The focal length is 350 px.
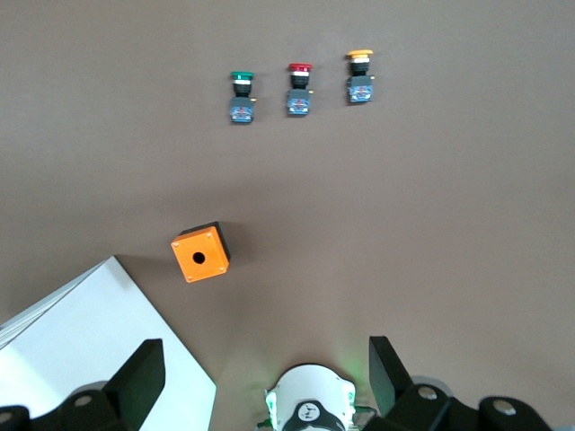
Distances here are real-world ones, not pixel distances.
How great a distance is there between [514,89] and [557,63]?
0.074m

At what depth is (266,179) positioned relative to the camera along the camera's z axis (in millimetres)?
613

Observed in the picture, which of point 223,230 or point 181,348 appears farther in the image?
point 181,348

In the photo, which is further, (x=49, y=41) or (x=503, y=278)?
(x=503, y=278)

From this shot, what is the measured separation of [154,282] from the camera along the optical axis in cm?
66.6

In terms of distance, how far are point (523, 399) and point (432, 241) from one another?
1.460 ft

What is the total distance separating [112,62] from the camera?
0.555 m

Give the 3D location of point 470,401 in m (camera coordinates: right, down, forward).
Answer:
(0.400, 0.409, 0.761)

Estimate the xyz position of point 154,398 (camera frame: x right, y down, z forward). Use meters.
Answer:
(-0.054, 0.073, 0.138)

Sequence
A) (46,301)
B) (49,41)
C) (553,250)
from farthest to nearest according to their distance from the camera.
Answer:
(553,250) > (46,301) > (49,41)

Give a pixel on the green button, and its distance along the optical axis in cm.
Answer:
(240, 95), 55.4 cm

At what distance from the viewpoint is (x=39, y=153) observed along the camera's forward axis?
1.952 ft

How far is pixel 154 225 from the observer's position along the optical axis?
0.634 m

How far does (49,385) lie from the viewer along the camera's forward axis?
15.82 inches

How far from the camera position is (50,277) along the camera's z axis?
0.659m

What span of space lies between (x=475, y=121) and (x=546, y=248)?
29.1cm

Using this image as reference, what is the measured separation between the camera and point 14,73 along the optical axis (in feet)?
1.828

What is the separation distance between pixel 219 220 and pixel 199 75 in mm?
247
